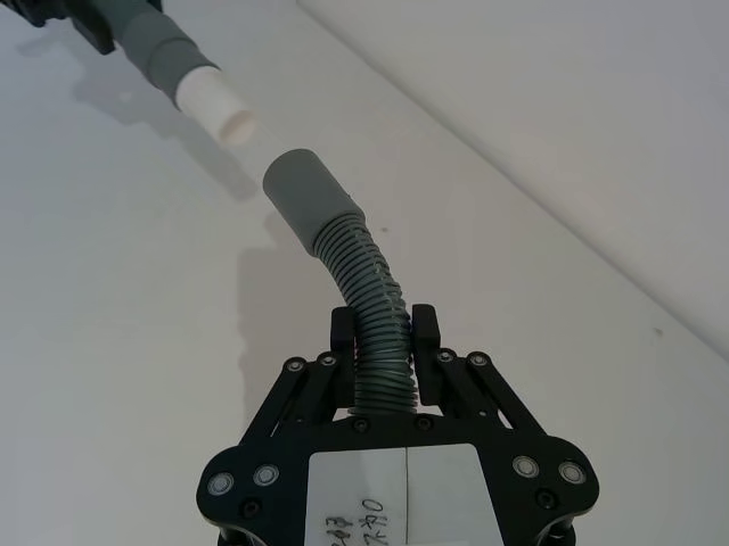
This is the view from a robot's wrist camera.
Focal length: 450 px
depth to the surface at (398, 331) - 6.4 in
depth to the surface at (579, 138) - 13.5 in
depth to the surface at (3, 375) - 9.4 in
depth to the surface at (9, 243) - 10.8 in
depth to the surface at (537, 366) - 12.4 in
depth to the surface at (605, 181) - 13.6 in
